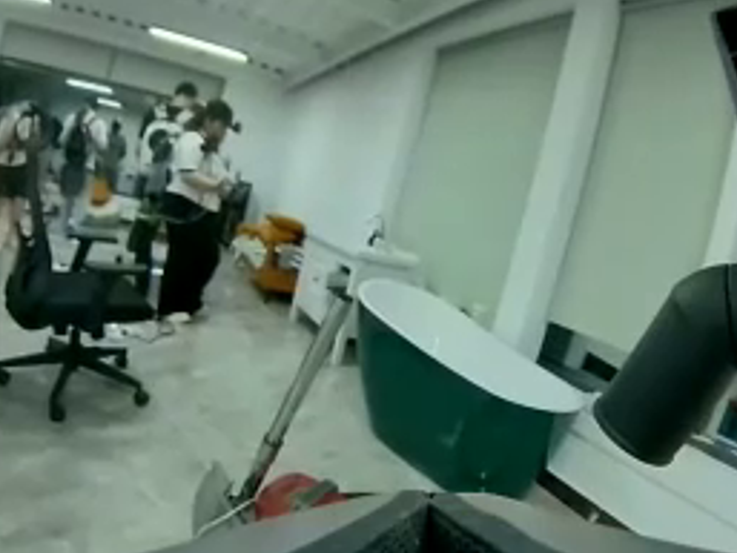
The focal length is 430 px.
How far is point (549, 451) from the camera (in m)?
1.634
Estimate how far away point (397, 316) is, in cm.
231.5
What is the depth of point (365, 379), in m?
1.979
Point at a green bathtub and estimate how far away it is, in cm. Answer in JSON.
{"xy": [463, 405], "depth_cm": 160.6}
